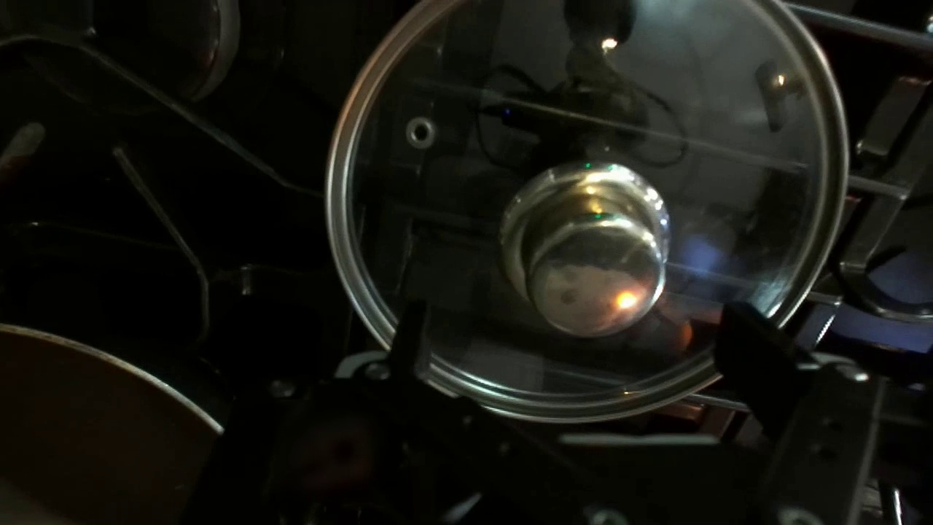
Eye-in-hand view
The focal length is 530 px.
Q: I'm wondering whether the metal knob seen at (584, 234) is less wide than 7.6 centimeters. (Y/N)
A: Y
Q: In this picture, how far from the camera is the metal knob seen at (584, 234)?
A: 16.5 centimeters
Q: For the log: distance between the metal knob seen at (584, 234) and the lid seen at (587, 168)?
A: 2.7 centimeters
